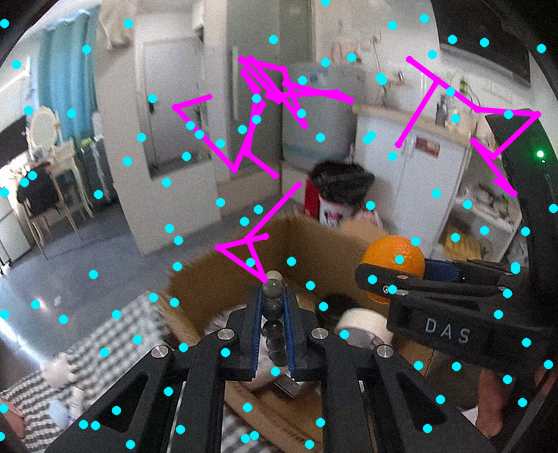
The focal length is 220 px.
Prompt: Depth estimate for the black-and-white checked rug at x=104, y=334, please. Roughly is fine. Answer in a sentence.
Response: The camera's distance to the black-and-white checked rug at x=104, y=334 comes out to 24 cm.

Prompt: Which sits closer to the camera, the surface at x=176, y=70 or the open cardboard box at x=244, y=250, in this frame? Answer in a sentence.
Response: From the camera's viewpoint, the closer of the surface at x=176, y=70 and the open cardboard box at x=244, y=250 is the open cardboard box at x=244, y=250.

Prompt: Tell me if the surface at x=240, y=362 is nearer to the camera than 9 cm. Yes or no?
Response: yes

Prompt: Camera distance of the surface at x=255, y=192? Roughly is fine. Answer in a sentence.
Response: The camera's distance to the surface at x=255, y=192 comes out to 163 cm.

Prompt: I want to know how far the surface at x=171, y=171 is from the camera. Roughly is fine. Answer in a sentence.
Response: As far as I can tell, the surface at x=171, y=171 is 108 cm from the camera.

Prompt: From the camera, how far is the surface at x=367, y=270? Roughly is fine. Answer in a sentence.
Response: The camera's distance to the surface at x=367, y=270 comes out to 14 cm.

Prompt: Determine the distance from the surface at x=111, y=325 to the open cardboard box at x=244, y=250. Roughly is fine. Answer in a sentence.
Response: The surface at x=111, y=325 and the open cardboard box at x=244, y=250 are 25 cm apart.

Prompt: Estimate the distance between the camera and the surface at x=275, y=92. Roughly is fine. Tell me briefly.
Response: The depth of the surface at x=275, y=92 is 127 cm.

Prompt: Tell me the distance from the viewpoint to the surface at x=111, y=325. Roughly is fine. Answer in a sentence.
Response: Along the camera's viewing axis, the surface at x=111, y=325 is 25 cm out.

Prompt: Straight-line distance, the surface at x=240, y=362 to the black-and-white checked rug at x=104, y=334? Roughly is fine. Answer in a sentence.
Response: The black-and-white checked rug at x=104, y=334 lies at a distance from the surface at x=240, y=362 of about 32 cm.

